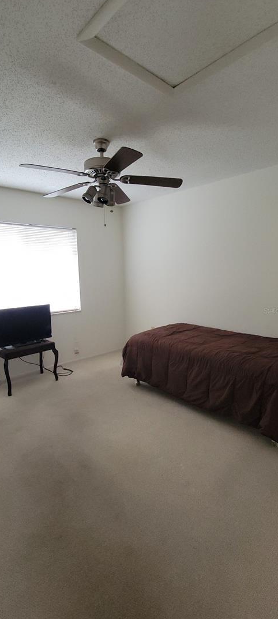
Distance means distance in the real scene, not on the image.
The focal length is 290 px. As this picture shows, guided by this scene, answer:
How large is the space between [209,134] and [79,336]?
344 centimetres

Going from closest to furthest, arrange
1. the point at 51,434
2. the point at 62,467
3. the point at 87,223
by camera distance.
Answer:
the point at 62,467 < the point at 51,434 < the point at 87,223

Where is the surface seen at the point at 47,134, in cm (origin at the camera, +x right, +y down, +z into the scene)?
(-75, -144, 240)

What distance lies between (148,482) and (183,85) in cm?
262

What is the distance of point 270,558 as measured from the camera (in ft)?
4.86

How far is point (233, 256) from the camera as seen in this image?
3805 mm

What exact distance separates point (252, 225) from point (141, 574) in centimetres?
345

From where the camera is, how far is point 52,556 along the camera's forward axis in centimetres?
154

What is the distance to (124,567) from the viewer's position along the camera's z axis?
1.46 m

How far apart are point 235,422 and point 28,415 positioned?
6.82ft

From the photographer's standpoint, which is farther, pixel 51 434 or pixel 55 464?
pixel 51 434

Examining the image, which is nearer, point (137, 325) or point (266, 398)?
point (266, 398)

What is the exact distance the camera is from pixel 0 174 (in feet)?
11.0

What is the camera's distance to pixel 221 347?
303 cm

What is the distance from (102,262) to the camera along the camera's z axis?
16.6ft

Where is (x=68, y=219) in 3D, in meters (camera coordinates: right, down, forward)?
(-1.10, -1.41, 4.53)

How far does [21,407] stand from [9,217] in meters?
2.47

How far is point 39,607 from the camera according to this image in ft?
4.28

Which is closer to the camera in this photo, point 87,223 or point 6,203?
point 6,203

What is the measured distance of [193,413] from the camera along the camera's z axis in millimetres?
2964

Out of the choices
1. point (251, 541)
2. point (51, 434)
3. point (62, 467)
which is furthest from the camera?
point (51, 434)

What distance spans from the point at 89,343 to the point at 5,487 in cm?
302

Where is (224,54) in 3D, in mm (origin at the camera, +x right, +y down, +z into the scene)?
(457, -1370, 1563)
